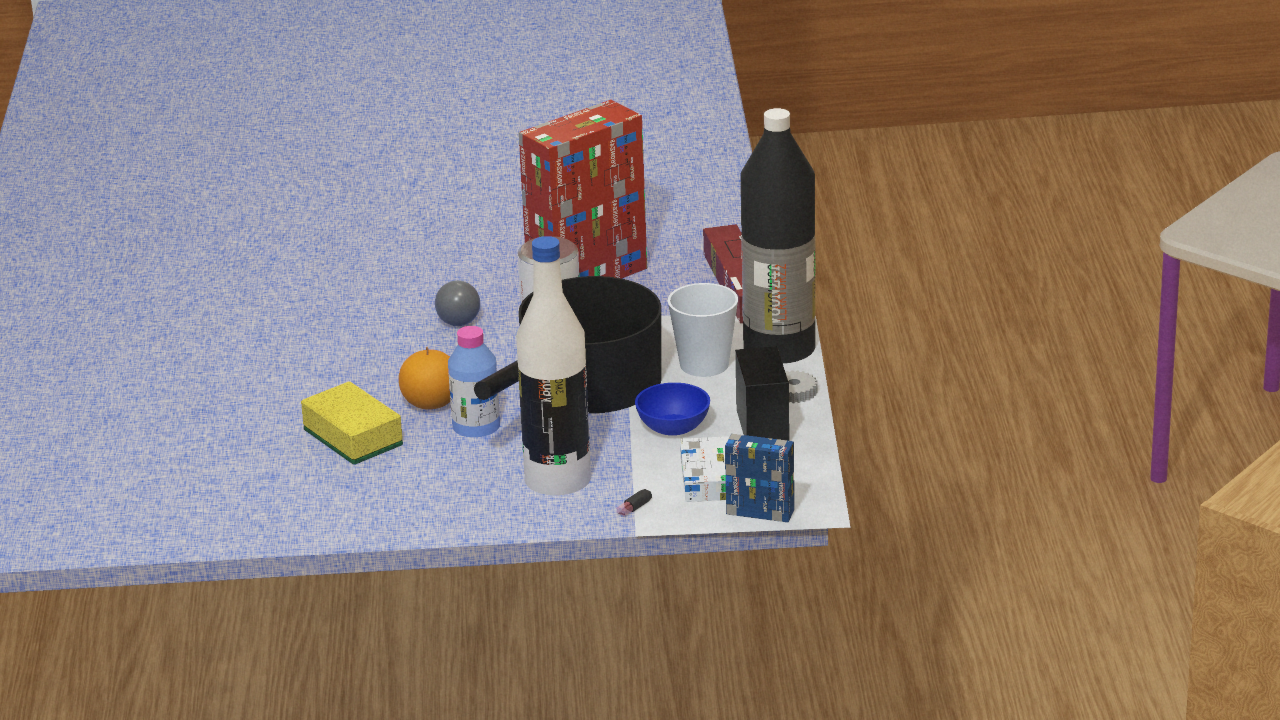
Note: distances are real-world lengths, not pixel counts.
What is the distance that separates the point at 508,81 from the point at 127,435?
1.061 metres

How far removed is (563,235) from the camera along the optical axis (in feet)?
12.660

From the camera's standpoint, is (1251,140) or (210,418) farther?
(1251,140)

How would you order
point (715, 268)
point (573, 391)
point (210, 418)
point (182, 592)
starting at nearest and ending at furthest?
point (573, 391) < point (210, 418) < point (715, 268) < point (182, 592)

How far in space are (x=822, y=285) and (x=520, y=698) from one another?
55.74 inches

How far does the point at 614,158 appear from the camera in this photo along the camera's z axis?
386.4 centimetres

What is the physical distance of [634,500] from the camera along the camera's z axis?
3.462 metres

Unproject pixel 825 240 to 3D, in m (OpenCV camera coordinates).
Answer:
(0.361, -0.233, 6.049)

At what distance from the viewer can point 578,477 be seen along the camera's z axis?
3500 mm

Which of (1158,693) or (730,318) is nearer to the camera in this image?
(730,318)

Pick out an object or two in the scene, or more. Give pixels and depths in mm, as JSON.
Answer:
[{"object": "sponge", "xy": [352, 422], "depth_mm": 3576}, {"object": "bowl", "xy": [672, 407], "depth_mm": 3644}]

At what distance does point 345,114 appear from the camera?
14.472 feet

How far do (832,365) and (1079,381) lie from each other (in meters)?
0.444

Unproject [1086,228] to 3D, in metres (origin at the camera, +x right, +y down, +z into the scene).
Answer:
(0.871, -0.257, 6.059)

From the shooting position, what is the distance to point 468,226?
409.2 cm

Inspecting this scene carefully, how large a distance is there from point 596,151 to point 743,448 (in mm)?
587

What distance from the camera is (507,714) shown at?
471.7 centimetres

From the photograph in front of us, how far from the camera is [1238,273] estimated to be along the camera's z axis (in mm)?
4942
